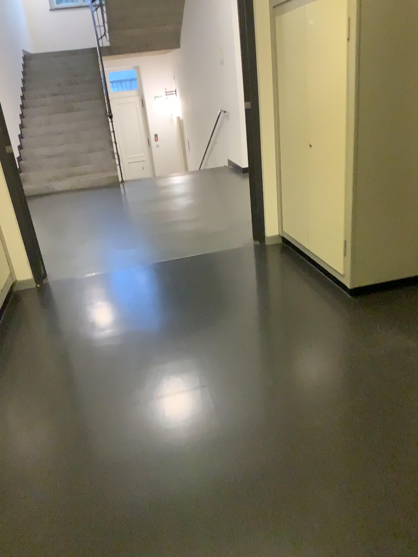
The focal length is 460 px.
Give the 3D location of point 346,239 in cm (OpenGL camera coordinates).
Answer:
(86, 21, -286)

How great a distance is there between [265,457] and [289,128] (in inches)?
97.2

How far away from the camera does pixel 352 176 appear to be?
8.86 ft

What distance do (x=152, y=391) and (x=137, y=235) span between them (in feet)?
9.05

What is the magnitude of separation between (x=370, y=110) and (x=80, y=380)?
2.20m

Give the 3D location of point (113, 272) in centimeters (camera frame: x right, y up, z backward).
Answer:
(-82, 0, -398)

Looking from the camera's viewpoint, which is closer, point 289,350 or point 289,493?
point 289,493

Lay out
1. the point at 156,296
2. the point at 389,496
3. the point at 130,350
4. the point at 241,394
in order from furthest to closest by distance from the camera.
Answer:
the point at 156,296, the point at 130,350, the point at 241,394, the point at 389,496

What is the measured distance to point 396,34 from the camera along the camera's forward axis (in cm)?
247

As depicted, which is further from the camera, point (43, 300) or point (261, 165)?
point (261, 165)

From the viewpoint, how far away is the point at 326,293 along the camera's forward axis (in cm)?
321

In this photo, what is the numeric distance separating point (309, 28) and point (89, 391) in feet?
8.22

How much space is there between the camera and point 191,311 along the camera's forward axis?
317cm

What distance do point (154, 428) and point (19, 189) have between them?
2.46 metres

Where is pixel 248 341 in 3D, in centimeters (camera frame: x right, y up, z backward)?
(24, -41, -273)

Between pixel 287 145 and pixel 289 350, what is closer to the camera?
pixel 289 350

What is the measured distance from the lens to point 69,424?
7.29ft

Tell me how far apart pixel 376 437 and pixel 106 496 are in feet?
3.69

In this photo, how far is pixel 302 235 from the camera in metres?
3.65

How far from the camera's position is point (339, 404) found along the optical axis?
7.02ft

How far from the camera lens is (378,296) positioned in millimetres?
3064

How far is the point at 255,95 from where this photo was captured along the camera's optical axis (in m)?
3.76

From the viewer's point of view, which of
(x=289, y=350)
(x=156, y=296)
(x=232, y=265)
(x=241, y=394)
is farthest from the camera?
(x=232, y=265)
